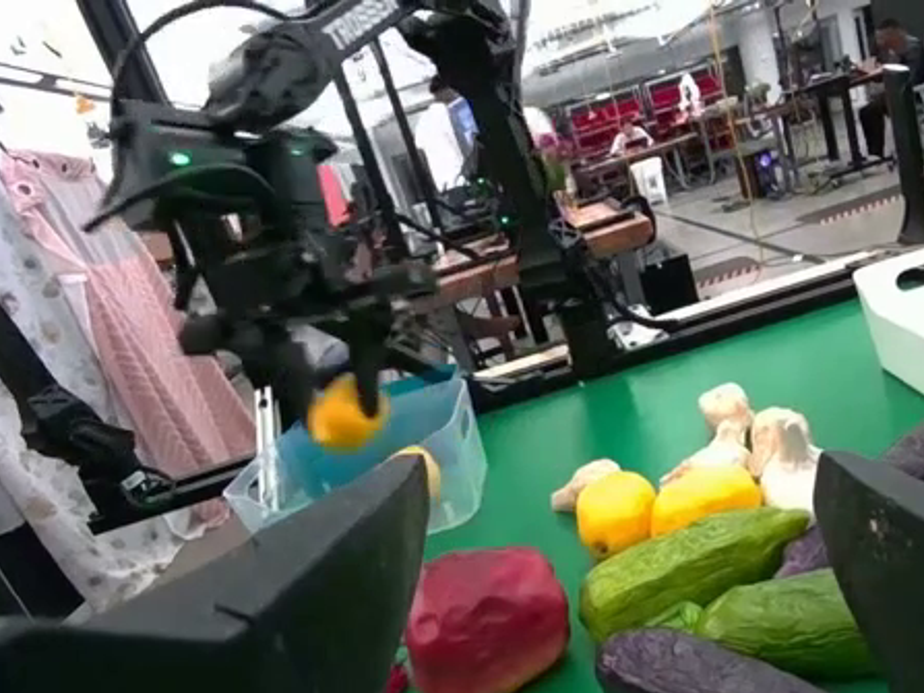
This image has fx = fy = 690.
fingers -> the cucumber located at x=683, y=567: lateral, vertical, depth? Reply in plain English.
Roughly 49 millimetres right, 154 millimetres down and 188 millimetres forward.
